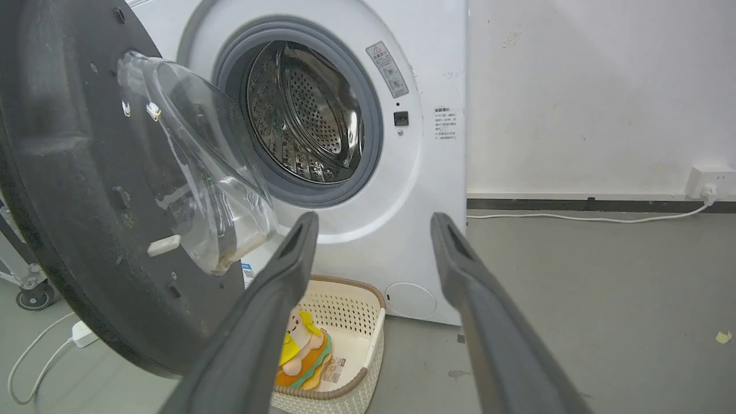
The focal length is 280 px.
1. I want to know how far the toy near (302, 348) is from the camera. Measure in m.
0.544 m.
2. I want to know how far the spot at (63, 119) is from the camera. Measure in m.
0.169 m.
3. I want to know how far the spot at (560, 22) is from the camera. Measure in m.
0.706 m.
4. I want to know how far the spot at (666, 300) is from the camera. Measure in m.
0.606 m.
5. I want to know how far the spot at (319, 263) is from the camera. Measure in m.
0.637 m.
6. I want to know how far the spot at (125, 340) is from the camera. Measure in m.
0.197 m.
